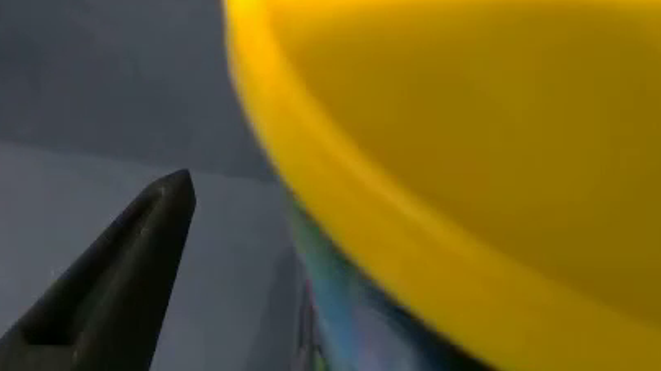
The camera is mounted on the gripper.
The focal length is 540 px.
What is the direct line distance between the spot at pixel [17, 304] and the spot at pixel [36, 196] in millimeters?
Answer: 56
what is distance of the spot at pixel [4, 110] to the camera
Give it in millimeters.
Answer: 291
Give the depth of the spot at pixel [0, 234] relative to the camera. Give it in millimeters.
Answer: 247
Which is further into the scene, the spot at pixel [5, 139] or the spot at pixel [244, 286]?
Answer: spot at pixel [5, 139]
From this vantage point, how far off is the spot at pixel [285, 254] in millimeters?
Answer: 251
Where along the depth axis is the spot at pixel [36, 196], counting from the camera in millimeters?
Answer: 261
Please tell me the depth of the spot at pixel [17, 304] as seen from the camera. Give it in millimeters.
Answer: 227
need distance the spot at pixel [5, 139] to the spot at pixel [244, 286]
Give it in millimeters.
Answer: 148
